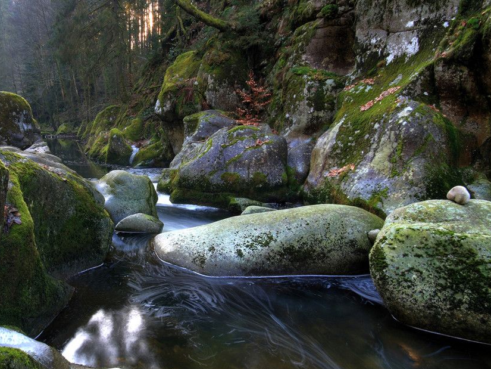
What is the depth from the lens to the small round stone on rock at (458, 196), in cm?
403.1
